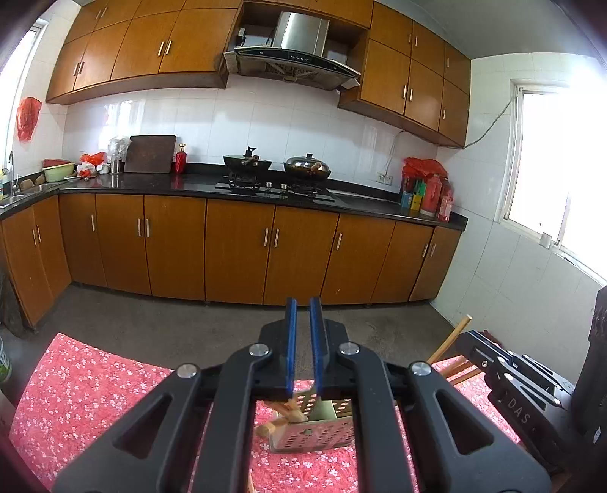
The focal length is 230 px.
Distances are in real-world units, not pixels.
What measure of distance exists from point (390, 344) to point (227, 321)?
1076mm

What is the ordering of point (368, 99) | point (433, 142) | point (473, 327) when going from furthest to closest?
1. point (433, 142)
2. point (473, 327)
3. point (368, 99)

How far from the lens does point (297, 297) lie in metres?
1.540

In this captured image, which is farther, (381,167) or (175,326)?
(381,167)

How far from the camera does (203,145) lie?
151.5cm

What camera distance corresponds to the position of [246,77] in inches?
54.45

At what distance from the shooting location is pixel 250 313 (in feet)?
4.828

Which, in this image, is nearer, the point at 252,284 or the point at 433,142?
the point at 252,284

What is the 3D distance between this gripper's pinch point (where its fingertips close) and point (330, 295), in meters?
1.502

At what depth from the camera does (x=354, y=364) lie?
0.069m

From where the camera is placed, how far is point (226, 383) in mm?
59

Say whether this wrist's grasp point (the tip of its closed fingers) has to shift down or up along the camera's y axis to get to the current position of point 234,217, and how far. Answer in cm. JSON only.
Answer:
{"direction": "up", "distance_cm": 19.7}

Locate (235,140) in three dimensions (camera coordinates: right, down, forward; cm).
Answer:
(-50.0, -79.7, 156.2)

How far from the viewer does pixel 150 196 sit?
3.484ft

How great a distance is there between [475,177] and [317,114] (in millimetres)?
1418

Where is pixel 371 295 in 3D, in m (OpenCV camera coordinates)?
(0.519, 0.359, 1.682)

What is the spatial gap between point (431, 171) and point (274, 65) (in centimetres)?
150.2

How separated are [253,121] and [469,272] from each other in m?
2.083

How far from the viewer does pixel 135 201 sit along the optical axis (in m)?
1.045

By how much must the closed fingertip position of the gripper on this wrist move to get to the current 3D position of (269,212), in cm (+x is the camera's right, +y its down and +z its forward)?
(-18.0, -22.9, 113.1)

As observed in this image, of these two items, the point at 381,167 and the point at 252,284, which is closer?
the point at 252,284

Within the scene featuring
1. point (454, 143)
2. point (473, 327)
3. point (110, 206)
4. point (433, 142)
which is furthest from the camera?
point (433, 142)

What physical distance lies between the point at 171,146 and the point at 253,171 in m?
0.738

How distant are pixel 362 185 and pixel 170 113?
66.68 inches

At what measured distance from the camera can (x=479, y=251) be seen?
1.468 meters

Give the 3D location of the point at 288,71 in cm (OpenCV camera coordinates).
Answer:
(-9.3, -118.5, 124.3)

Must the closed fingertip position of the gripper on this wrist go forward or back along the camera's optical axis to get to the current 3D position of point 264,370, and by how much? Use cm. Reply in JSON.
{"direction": "back", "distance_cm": 6.0}
